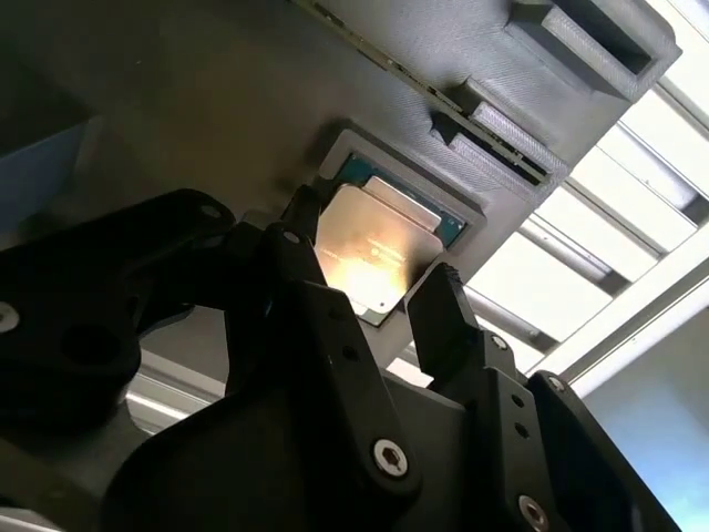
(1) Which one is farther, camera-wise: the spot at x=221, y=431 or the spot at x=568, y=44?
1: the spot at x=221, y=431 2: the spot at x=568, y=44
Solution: 2
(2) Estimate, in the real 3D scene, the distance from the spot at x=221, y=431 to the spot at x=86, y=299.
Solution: 0.03 metres
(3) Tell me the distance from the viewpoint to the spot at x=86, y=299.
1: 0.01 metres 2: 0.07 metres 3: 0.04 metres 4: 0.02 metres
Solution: 2
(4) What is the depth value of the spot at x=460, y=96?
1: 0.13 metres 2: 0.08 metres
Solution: 1
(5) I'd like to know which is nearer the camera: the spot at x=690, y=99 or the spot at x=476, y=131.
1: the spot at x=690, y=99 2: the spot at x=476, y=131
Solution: 2
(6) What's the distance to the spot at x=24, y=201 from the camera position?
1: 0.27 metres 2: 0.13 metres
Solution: 2
